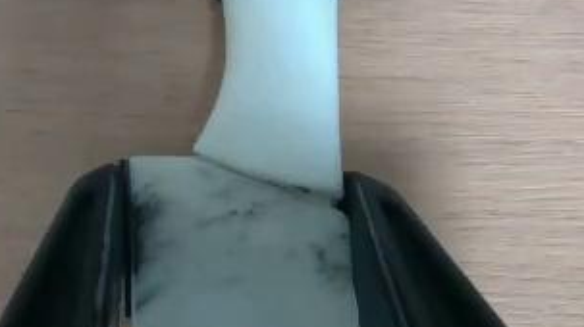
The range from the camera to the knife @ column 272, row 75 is 5.3 inches.
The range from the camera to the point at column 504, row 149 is 6.0 inches.
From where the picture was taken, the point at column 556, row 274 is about 5.7 inches away.
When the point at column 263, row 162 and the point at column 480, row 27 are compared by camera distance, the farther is the point at column 480, row 27.
